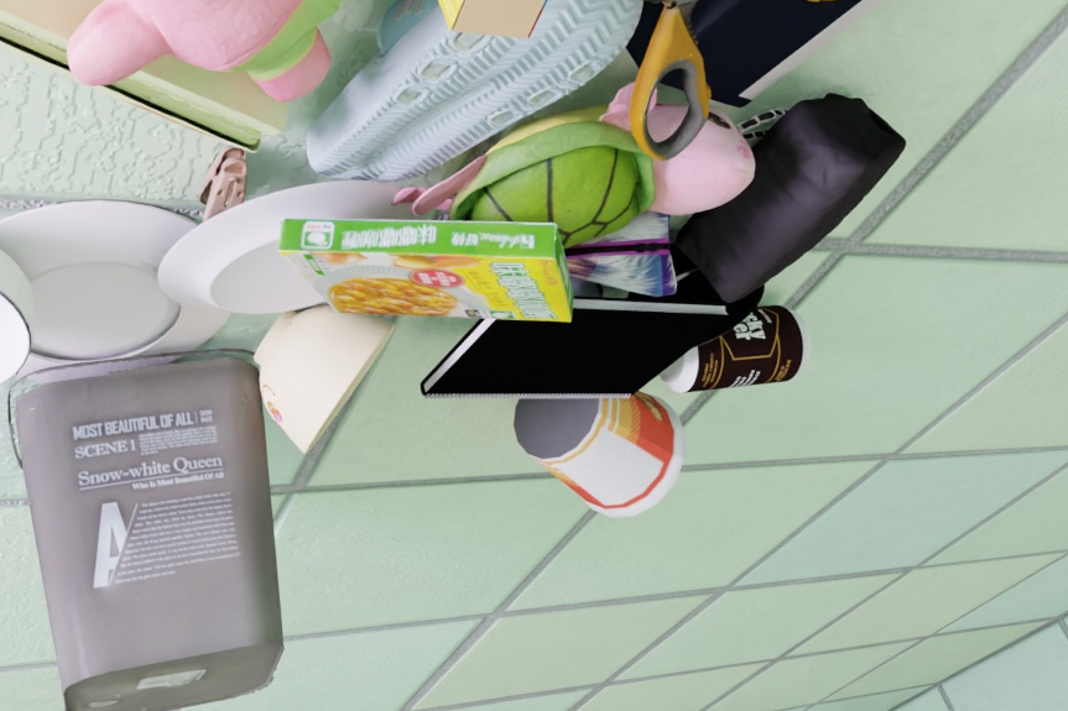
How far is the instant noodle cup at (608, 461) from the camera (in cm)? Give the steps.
Edge pixels: (516, 439), (683, 439)
Real size ≈ 15.5 cm
Size in the image = 683 - 516 = 167 px
Focal length ≈ 1140 px
Depth = focal length · real size / size in the image = 1140 · 15.5 / 167 = 105.8 cm
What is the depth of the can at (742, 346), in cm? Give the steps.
Edge pixels: (660, 374), (803, 357)
Real size ≈ 13.1 cm
Size in the image = √((803 - 660)² + (374 - 357)²) = 144 px
Depth = focal length · real size / size in the image = 1140 · 13.1 / 144 = 103.7 cm
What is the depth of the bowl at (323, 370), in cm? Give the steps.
Edge pixels: (391, 320), (299, 450)
Real size ≈ 12.1 cm
Size in the image = √((391 - 299)² + (450 - 320)²) = 159 px
Depth = focal length · real size / size in the image = 1140 · 12.1 / 159 = 86.8 cm
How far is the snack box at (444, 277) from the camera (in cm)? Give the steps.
Edge pixels: (284, 256), (567, 266)
Real size ≈ 18.1 cm
Size in the image = √((567 - 284)² + (266 - 256)²) = 283 px
Depth = focal length · real size / size in the image = 1140 · 18.1 / 283 = 72.9 cm
